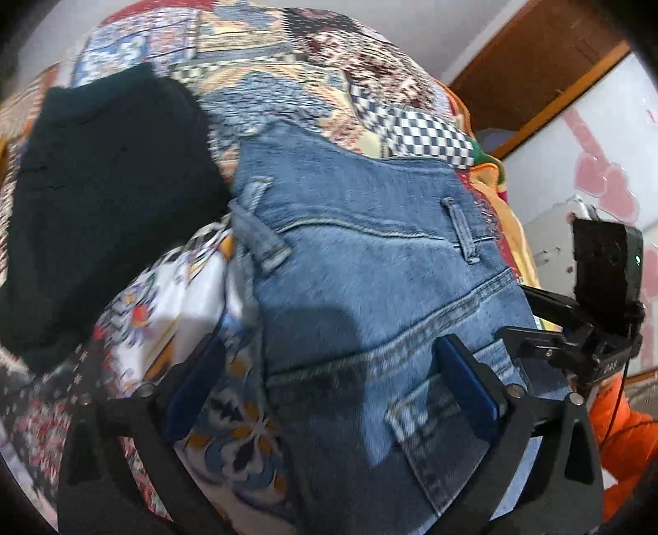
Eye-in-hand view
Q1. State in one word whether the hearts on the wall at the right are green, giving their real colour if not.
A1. Pink

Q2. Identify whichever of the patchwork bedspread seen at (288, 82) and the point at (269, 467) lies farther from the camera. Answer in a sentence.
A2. The patchwork bedspread seen at (288, 82) lies farther out.

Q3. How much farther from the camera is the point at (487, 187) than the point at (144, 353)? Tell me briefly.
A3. 28.5cm behind.

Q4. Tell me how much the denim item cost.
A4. I can't tell what it cost from a photo.

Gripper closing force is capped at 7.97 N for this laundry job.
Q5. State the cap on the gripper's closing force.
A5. The closing force is capped at 7.97 N.

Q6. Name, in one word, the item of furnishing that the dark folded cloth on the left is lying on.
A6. Bedspread

